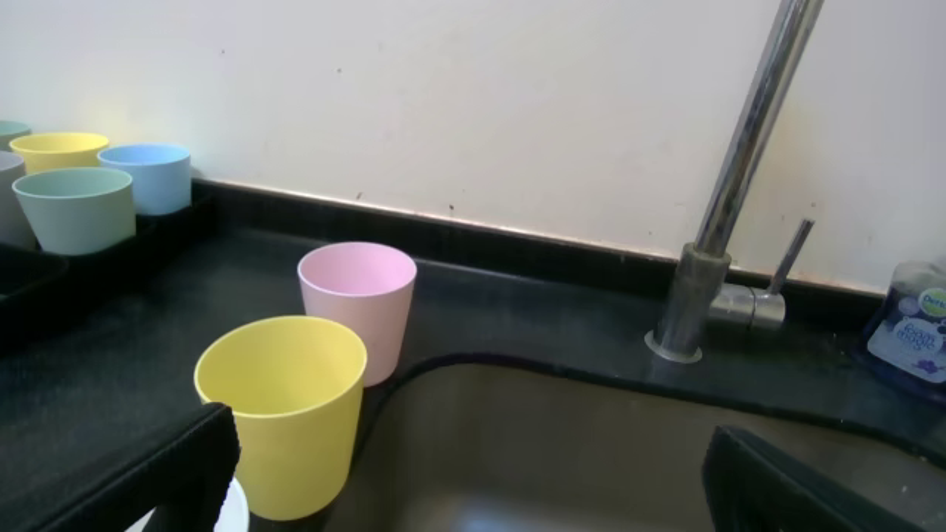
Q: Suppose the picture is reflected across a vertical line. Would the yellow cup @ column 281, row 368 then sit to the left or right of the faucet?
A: Right.
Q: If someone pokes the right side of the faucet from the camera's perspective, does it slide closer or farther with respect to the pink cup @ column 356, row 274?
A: Closer.
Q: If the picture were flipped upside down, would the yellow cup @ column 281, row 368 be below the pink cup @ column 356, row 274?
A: No.
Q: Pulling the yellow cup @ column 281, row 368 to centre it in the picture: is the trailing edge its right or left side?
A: Left.
